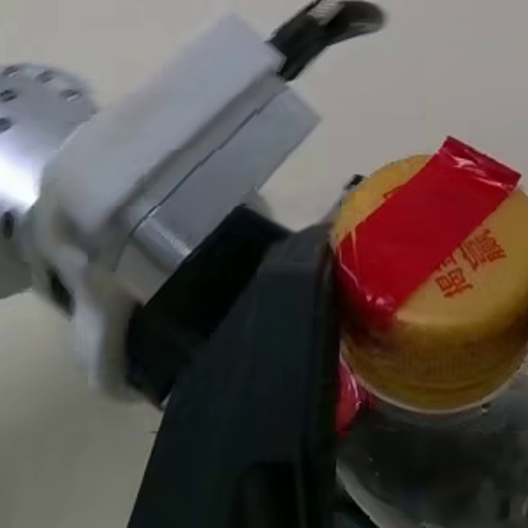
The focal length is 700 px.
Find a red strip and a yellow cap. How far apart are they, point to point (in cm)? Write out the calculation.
Red strip: pixel (421, 222), depth ≈ 8.6 cm
Yellow cap: pixel (444, 284), depth ≈ 8.7 cm
Offset across the image ≈ 0.8 cm
Depth offset = 8.7 - 8.6 = 0.1 cm
Distance = √(offset across the image² + depth offset²) = √(0.8² + 0.1²) = 0.8 cm
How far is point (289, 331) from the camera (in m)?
0.069
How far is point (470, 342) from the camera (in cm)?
8.6
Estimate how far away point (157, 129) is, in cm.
12.6
